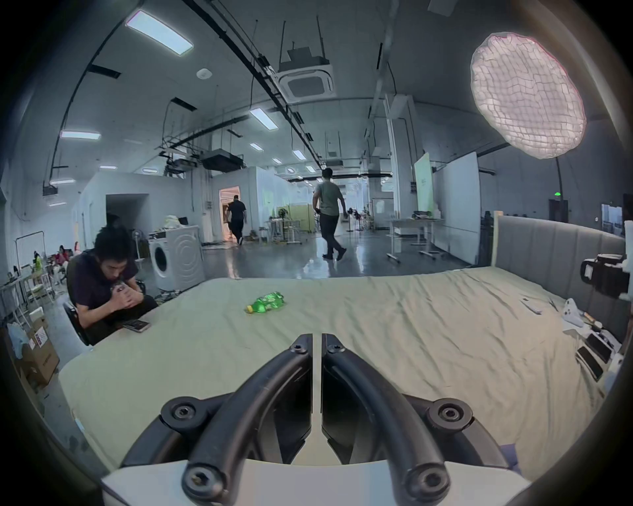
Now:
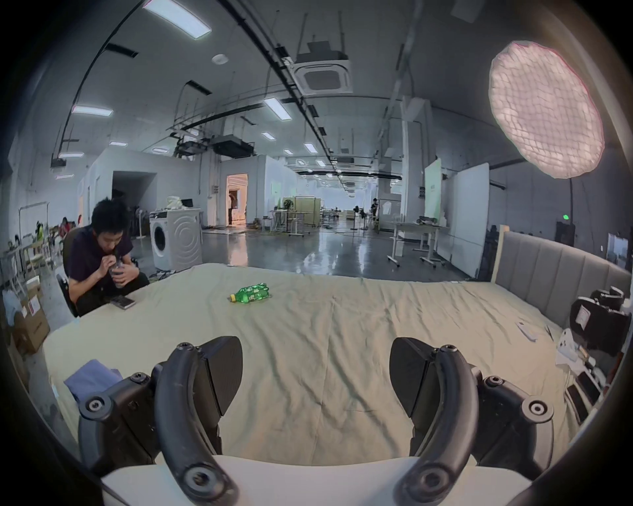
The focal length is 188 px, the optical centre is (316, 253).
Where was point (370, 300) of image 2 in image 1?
[381, 295]
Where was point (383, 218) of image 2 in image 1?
[378, 217]
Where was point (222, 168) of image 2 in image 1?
[213, 183]
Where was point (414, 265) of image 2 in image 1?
[414, 259]
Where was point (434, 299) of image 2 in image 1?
[440, 288]
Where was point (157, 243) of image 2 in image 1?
[158, 264]
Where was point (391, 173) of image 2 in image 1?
[380, 171]
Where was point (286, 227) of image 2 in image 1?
[283, 236]
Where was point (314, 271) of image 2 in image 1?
[315, 276]
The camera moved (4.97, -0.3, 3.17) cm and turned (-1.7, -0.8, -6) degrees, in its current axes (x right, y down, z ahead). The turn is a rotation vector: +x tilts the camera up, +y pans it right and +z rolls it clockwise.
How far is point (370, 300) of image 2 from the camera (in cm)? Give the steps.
Same point in image 1: (381, 295)
Lens distortion: small
With the camera's turn undone = (381, 295) rotated by (1.7, 0.8, 6) degrees = (379, 296)
Disparity in x = 379 - 370 = 9 px, too small to triangulate
Estimated depth ~ 75.4 cm
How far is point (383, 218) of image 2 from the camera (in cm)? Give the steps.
Same point in image 1: (378, 217)
Lens distortion: small
With the camera's turn undone = (378, 217) rotated by (1.7, 0.8, 6) degrees = (385, 218)
Disparity in x = 385 - 383 = 2 px, too small to triangulate
Estimated depth ~ 666.1 cm
